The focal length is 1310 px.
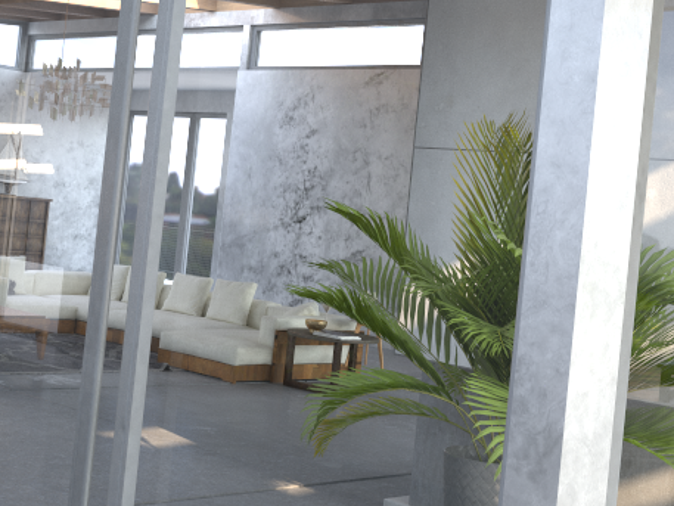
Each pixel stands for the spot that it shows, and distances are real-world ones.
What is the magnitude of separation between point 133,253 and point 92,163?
0.40 m

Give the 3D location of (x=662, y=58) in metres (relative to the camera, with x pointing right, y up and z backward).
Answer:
(0.82, 0.49, -3.29)

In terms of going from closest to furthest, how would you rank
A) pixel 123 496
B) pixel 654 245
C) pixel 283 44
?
pixel 654 245, pixel 283 44, pixel 123 496

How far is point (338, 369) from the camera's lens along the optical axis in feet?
11.9

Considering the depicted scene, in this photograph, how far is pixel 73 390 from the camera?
436 centimetres

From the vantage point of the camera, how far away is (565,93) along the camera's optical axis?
3.05 m

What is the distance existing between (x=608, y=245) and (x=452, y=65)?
26.3 inches

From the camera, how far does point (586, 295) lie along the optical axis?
303 centimetres

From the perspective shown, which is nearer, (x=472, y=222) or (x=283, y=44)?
(x=472, y=222)

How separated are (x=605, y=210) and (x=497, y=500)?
77 cm

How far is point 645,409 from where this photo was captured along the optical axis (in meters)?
3.37

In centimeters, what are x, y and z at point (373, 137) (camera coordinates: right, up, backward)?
(10, 32, -359)

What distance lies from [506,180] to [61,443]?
193 cm

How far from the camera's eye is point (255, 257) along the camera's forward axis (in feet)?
12.8

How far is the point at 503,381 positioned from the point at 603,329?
299mm

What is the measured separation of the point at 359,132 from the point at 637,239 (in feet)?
2.81

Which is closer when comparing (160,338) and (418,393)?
(418,393)

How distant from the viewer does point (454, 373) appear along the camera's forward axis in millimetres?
3358

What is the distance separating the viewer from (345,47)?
368 cm

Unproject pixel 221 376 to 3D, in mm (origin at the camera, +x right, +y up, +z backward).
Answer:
(-348, -373, -3979)

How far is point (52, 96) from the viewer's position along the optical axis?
4.54 meters

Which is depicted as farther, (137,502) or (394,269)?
(137,502)

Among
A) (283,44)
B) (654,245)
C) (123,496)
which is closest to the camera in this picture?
(654,245)
